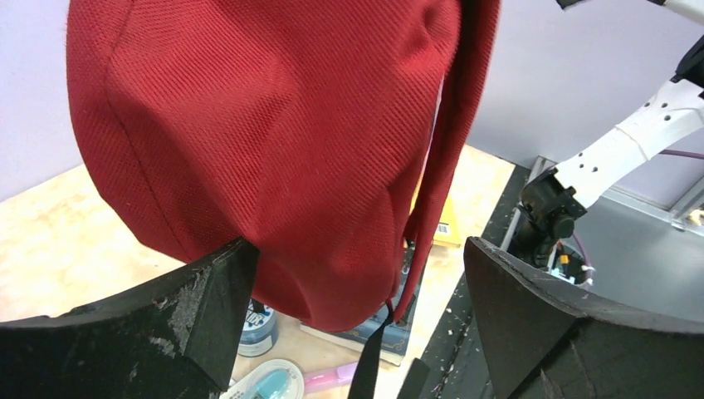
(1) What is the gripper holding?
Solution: A red fabric item
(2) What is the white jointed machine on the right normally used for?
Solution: It is a robot arm, normally used for moving and handling objects.
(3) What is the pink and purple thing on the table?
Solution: It is a slim, pen-like object, possibly a marker.
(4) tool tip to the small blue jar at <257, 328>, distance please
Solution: 327 millimeters.
